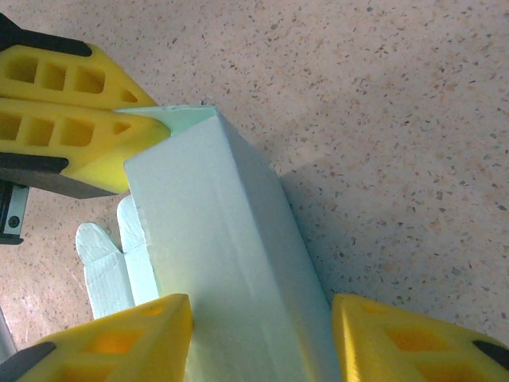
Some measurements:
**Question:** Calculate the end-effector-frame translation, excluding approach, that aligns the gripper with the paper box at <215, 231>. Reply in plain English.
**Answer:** Just 1.4cm left and 1.9cm up.

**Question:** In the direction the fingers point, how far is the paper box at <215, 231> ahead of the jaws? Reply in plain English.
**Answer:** Around 1.3cm to go.

